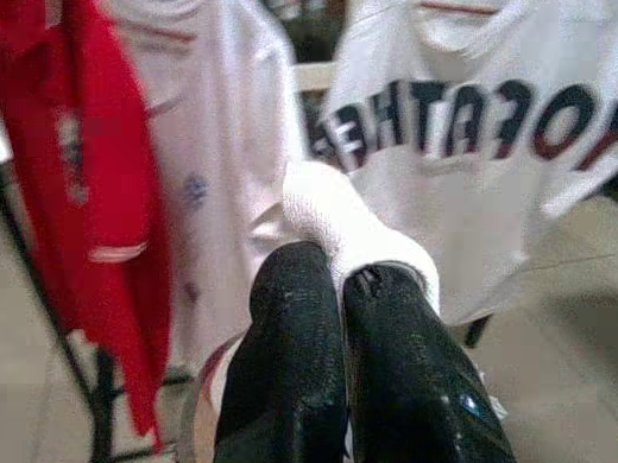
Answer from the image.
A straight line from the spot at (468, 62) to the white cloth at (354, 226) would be 0.618 metres long.
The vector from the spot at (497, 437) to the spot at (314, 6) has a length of 1.168 metres.
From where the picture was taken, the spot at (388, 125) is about 0.732 metres away.
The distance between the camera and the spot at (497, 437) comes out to 0.059 metres.
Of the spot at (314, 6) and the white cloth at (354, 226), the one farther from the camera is the spot at (314, 6).
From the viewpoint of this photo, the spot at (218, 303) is 0.720 metres away.
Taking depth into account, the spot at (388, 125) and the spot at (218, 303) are 0.369 metres apart.
